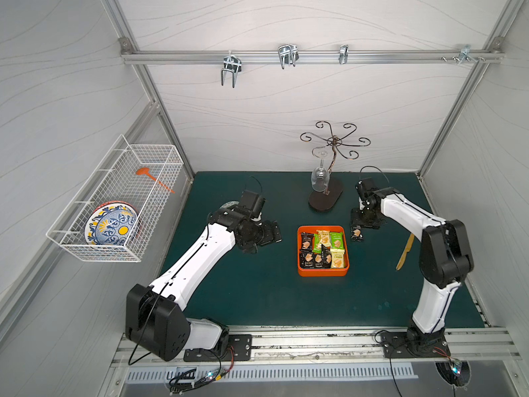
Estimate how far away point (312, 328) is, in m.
0.805
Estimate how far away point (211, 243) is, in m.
0.512
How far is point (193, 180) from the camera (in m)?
1.238
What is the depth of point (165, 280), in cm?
43.8
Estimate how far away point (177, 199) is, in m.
1.170
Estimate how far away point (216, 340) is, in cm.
62.8
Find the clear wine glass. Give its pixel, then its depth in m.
(319, 180), 0.941 m
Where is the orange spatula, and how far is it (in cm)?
(144, 171), 79.2 cm
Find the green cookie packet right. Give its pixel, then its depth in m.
(336, 238), 0.967 m
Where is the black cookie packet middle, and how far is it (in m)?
(326, 251), 0.921 m
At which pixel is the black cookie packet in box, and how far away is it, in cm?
(307, 258), 90.6 cm
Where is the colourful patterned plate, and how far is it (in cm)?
(123, 227), 63.5 cm
